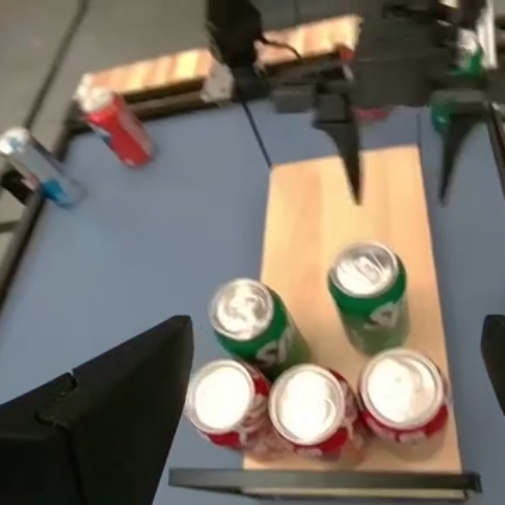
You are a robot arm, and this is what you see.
Tap the green aluminium soda can seen at (368, 274) on its side nearest the Coke can seen at (227, 394). Does it scoot left or right as the camera sees it?
Answer: Right.
Which of the Coke can seen at (227, 394) or the green aluminium soda can seen at (368, 274) would come nearer the other if slid leftward in the camera's view?
Answer: The green aluminium soda can.
